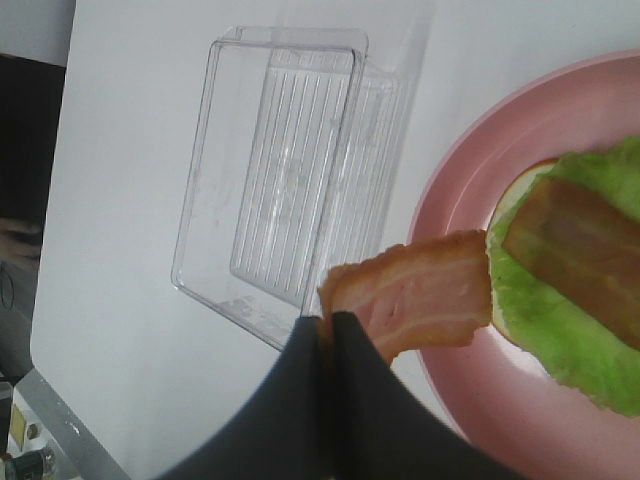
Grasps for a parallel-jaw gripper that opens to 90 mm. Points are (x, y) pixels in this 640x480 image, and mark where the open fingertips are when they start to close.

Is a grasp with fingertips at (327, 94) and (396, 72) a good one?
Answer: No

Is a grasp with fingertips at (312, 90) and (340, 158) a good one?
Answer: No

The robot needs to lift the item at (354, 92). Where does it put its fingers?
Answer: [[349, 65], [371, 103]]

